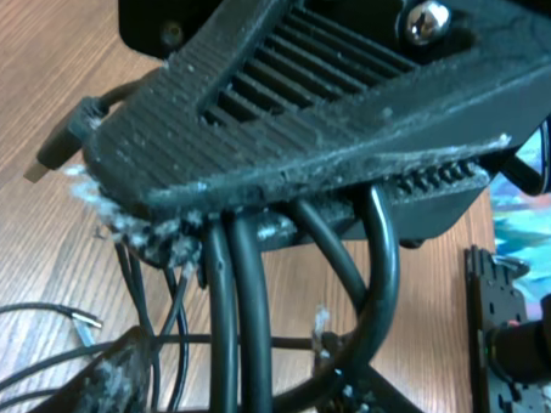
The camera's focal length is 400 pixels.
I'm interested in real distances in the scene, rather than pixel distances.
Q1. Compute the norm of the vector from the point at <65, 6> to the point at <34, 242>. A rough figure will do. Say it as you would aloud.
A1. Fifteen inches

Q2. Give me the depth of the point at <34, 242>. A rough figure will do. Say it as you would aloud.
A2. Fifteen inches

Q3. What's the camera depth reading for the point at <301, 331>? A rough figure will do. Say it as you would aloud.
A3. Seventeen inches

